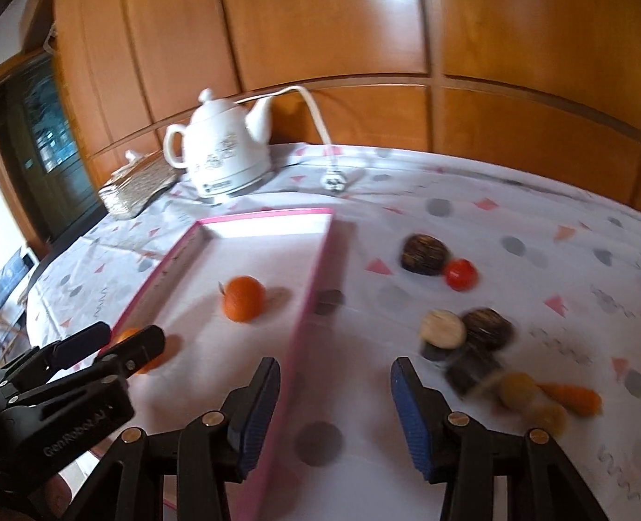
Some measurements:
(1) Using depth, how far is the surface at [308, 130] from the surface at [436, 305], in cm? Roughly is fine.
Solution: 42 centimeters
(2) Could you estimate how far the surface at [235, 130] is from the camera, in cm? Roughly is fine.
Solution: 41 centimeters
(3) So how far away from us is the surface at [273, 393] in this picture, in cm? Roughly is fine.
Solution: 10 centimeters
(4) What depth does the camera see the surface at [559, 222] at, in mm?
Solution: 243 millimeters
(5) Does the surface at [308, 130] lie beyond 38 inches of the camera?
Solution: no
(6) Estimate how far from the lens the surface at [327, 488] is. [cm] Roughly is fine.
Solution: 13 centimeters
